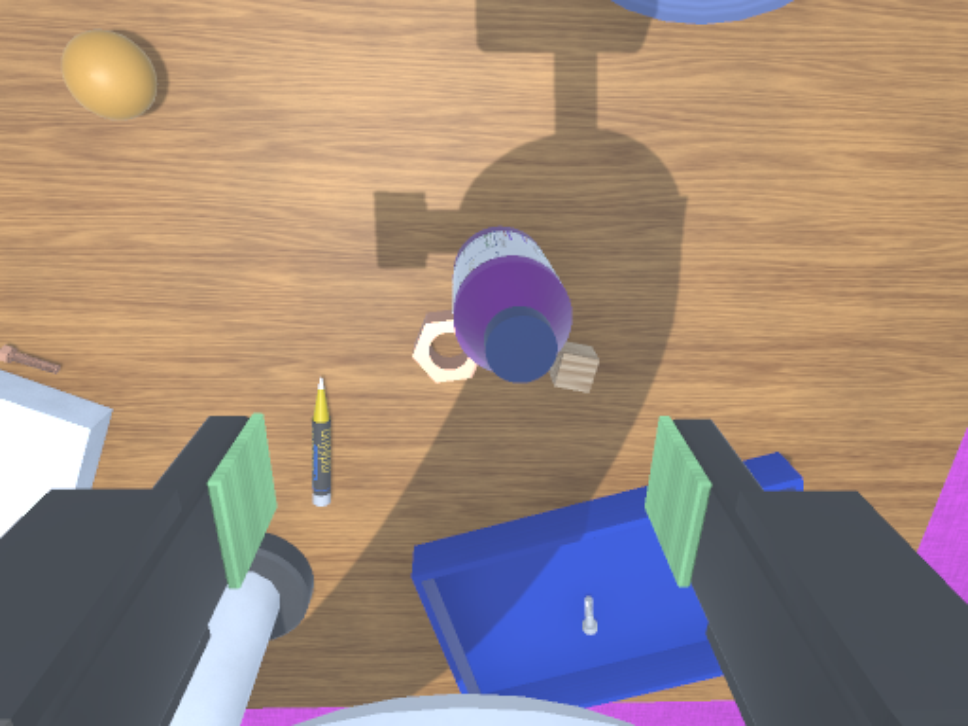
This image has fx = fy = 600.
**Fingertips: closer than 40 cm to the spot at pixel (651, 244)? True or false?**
true

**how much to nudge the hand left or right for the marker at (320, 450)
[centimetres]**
9.6 cm to the left

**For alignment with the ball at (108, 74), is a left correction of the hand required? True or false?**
true

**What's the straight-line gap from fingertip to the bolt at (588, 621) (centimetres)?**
38.6 cm

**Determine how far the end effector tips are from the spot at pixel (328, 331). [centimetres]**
26.3 cm

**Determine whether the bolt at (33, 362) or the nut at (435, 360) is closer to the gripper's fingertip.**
the nut

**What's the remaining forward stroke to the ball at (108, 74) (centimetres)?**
20.4 cm

